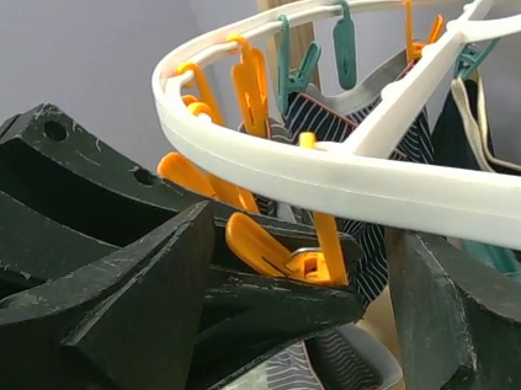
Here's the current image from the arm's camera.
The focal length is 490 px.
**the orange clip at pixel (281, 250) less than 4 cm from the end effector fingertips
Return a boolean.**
True

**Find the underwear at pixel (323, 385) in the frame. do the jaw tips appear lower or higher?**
Higher

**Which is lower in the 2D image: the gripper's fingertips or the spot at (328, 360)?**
The spot at (328, 360)

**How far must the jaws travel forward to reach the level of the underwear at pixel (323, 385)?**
About 1.5 cm

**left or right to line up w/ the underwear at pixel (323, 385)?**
Right

